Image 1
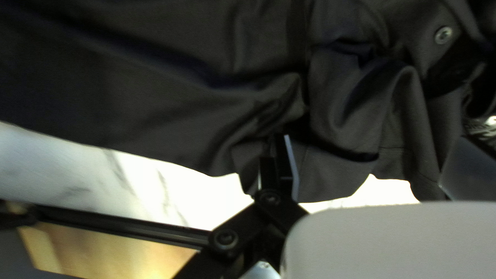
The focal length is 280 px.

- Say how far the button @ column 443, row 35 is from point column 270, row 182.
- roughly 0.162 m
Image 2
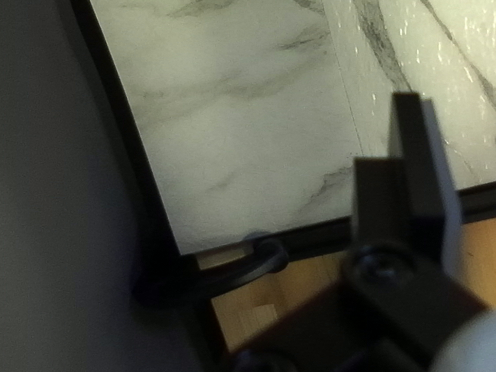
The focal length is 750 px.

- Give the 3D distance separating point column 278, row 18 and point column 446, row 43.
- Around 0.118 m, point to point.
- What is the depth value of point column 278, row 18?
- About 0.524 m.
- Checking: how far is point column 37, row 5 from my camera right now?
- That's 0.502 m.
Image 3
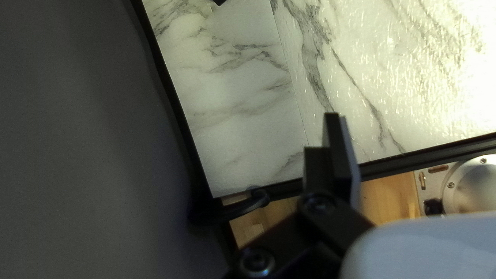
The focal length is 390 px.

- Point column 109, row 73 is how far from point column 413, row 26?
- I'd say 0.364 m.
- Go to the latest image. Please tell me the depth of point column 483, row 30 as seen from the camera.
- Maybe 0.475 m.
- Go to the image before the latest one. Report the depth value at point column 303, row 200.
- I'd say 0.576 m.
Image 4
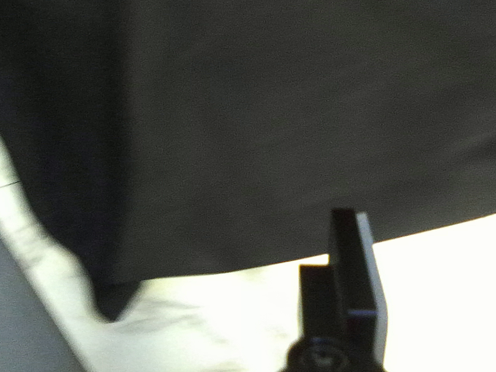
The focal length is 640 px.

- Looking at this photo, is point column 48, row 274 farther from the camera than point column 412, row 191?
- Yes.
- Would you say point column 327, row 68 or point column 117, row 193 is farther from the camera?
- Point column 117, row 193 is further.
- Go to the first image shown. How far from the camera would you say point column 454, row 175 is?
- It's roughly 0.140 m from the lens.
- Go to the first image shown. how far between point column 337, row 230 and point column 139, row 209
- ~0.328 m
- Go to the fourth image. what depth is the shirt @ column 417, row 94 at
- Roughly 0.293 m from the viewpoint.
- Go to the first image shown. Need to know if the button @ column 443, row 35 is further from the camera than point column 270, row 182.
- Yes.
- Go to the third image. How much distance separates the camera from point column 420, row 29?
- Approximately 0.485 m.
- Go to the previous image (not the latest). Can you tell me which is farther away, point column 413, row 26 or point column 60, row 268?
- point column 413, row 26
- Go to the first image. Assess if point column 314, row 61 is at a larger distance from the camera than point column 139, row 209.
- No.
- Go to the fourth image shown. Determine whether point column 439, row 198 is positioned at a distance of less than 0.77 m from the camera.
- Yes.
